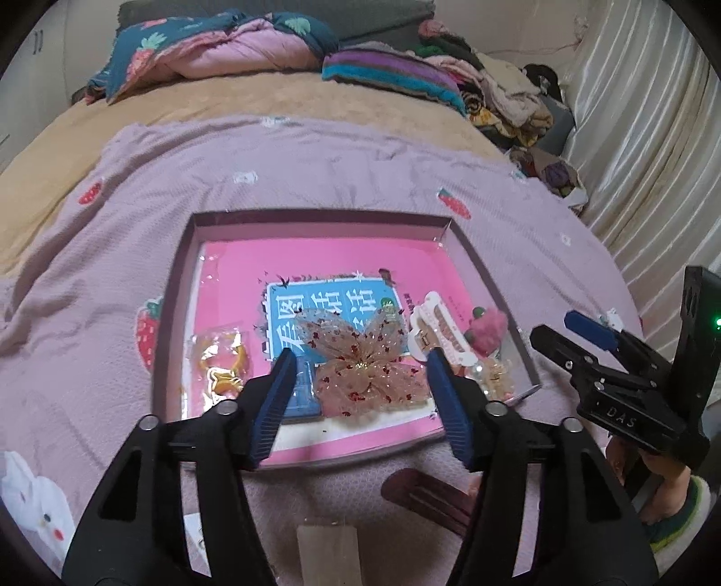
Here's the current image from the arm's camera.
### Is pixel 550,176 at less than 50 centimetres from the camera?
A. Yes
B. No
B

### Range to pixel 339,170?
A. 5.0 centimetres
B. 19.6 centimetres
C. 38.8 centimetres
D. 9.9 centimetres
C

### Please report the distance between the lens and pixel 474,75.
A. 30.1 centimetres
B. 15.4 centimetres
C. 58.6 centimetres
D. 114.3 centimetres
D

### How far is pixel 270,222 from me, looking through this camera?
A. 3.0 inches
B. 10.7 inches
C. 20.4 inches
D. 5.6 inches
B

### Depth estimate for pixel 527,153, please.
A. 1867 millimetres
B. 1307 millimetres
B

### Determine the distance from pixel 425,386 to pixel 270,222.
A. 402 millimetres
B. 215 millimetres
B

